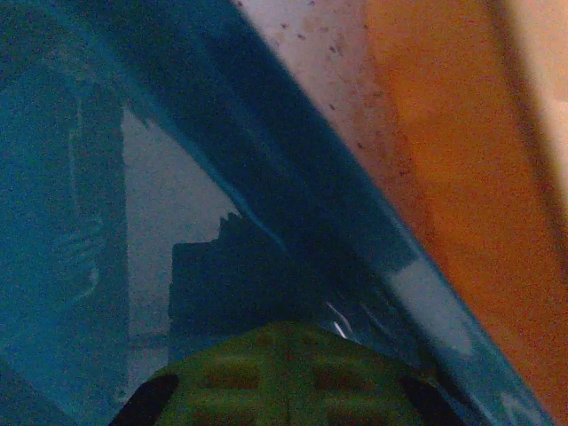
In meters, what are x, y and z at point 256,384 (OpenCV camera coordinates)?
(-0.006, 0.035, 0.070)

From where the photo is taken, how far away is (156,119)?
90 mm

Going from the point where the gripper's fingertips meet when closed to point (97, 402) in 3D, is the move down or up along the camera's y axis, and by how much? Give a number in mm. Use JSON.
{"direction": "down", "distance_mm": 21}

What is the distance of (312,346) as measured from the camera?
75mm

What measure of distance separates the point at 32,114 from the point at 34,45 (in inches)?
0.67

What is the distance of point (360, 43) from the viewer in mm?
95

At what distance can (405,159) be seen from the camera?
0.100 m

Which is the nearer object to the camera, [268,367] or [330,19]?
[268,367]

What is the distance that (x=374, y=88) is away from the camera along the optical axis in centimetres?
9.7

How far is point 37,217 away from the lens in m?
0.090

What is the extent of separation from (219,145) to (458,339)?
69mm

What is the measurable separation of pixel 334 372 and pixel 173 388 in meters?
0.031

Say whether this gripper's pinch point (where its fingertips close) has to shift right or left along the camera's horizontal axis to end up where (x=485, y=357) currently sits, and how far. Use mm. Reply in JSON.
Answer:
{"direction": "right", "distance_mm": 40}

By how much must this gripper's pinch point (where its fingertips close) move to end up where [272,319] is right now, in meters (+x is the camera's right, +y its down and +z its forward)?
(-0.004, -0.003, 0.006)

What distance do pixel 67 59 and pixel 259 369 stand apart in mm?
88

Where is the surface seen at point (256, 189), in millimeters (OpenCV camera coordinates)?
(-7, -6, 88)

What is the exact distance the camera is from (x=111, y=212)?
0.093m

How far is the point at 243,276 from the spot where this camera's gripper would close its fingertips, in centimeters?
2.1

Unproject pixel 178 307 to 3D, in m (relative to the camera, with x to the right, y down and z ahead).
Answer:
(-0.030, 0.027, 0.097)

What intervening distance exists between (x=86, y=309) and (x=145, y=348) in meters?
0.020

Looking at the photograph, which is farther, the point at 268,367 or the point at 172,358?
the point at 172,358

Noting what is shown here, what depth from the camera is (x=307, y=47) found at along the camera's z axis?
0.303ft

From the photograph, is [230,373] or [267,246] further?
[267,246]

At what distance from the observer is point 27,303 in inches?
3.63

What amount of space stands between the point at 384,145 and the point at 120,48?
0.074 m
